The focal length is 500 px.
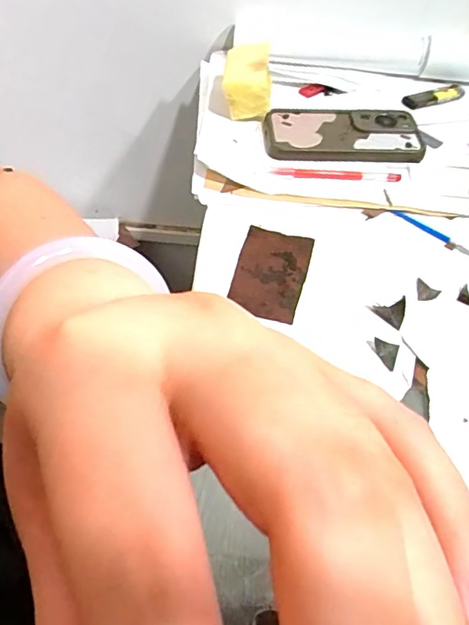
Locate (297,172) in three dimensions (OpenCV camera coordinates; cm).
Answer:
(6.1, -13.5, 48.2)

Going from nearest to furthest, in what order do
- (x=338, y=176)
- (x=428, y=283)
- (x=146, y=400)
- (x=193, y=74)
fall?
(x=146, y=400) < (x=428, y=283) < (x=338, y=176) < (x=193, y=74)

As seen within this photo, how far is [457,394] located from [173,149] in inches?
24.18

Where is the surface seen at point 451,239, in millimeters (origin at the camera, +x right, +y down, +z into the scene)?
(190, -64, 438)

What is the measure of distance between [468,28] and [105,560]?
2.519 feet

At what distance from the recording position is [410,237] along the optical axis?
0.442 meters

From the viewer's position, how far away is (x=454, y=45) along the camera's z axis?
683 millimetres

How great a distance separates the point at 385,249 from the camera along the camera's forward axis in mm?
431

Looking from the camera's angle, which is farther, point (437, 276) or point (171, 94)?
point (171, 94)

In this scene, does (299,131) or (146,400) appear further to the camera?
(299,131)

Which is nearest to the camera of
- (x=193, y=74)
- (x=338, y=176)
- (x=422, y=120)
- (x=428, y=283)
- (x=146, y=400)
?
(x=146, y=400)

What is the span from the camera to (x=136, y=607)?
0.066 meters

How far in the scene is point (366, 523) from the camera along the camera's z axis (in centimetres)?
6.6

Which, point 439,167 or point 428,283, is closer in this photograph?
point 428,283

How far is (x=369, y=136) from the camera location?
1.676 ft

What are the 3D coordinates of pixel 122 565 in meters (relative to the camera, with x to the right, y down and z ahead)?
(-0.015, 0.035, 0.068)

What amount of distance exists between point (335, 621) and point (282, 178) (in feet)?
1.487

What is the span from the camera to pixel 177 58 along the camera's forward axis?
0.672 meters

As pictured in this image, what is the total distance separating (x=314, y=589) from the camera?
63mm

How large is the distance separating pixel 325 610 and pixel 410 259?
0.395 meters

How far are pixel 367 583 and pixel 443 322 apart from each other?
0.354 m

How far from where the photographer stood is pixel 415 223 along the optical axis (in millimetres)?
453

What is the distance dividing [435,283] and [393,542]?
1.230 ft
